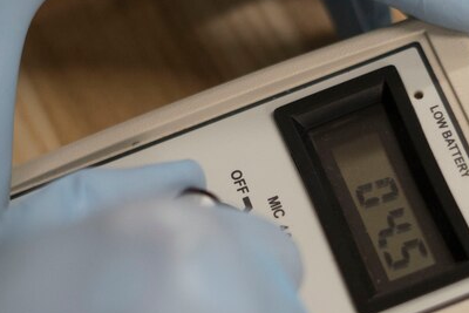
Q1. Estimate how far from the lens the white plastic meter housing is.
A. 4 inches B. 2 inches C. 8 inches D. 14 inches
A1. D

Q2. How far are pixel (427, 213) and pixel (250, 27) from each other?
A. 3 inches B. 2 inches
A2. A

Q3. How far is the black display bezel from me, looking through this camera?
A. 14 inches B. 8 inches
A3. A

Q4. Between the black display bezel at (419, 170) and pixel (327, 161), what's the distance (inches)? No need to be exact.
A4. 1 inch.

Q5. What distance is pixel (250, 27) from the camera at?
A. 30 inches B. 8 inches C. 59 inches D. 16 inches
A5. D

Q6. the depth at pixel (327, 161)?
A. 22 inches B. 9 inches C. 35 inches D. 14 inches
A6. D

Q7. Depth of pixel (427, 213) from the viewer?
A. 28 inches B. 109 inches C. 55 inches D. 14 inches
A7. D

